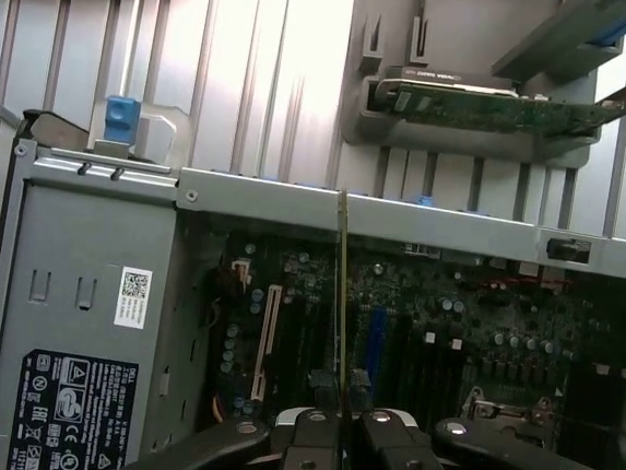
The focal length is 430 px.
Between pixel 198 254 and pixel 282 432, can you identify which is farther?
pixel 198 254

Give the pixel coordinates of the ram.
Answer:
[343, 301]

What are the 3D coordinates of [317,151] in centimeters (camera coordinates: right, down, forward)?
(0.4, -6.8, 35.3)

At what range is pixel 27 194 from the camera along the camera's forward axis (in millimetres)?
184

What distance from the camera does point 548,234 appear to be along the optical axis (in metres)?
0.188

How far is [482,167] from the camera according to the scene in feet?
1.178

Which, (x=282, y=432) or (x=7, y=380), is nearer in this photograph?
(x=282, y=432)

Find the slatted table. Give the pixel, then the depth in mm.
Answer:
(237, 69), 352 mm

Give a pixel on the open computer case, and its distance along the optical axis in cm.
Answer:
(292, 197), 18.3 cm

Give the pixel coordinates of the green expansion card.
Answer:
[476, 104]

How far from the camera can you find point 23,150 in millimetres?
182

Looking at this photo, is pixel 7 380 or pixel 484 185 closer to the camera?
pixel 7 380

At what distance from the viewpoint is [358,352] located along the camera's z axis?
0.334 meters

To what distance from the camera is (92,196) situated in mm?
185

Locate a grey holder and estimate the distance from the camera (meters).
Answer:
(424, 137), 0.353 meters

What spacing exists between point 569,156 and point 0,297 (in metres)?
0.402

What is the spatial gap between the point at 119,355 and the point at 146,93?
24.0 centimetres

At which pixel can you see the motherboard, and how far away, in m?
(445, 309), 0.329 m

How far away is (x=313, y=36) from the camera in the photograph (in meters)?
0.354

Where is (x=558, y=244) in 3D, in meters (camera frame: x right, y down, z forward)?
(0.108, 0.004, 0.188)

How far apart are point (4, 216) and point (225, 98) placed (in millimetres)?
205

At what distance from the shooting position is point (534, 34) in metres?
0.290

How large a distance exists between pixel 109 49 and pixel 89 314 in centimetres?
25.7
